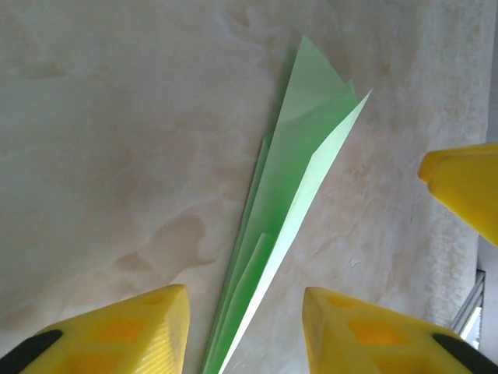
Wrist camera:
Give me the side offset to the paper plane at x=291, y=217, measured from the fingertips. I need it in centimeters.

Right 2.5 cm.

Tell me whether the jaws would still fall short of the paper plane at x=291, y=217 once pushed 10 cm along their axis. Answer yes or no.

No.

